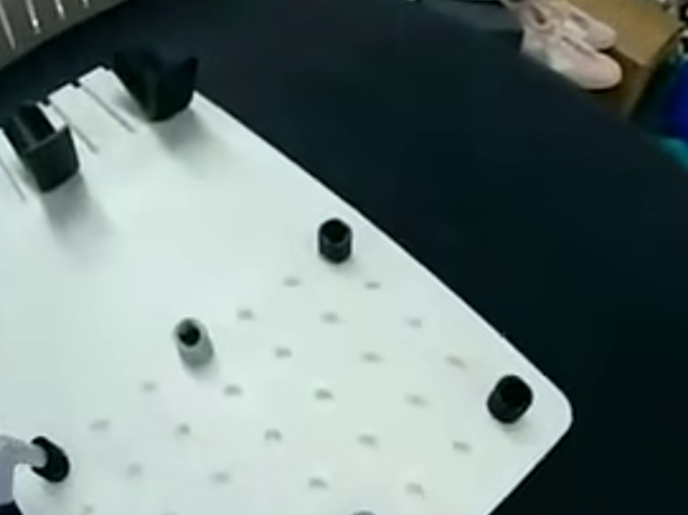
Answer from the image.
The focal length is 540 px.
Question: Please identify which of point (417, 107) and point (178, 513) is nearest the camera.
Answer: point (178, 513)

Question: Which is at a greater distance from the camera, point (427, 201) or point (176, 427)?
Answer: point (427, 201)

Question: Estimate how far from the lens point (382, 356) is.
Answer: 16.9 centimetres

